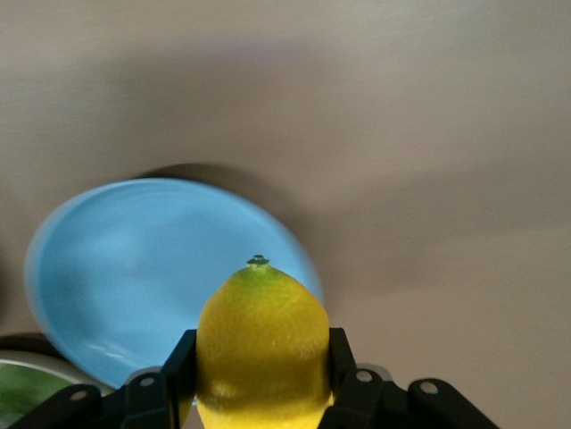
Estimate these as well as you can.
Camera distance of the spot at x=96, y=251 in cm? Round it. 24
Camera distance of the spot at x=449, y=63 in cm? Round it. 20
Camera distance of the spot at x=37, y=349 in cm? Round it. 29
Camera distance of the spot at x=67, y=323 in cm? Round it. 25
